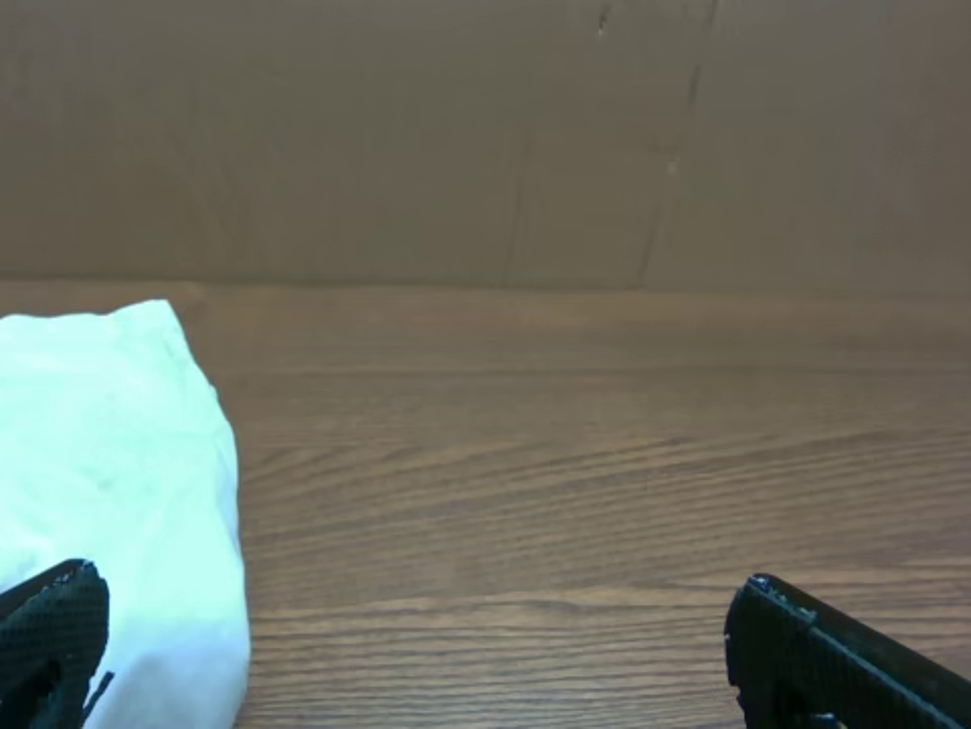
The light blue cloth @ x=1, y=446 is located 23cm from the end effector's fingertips.
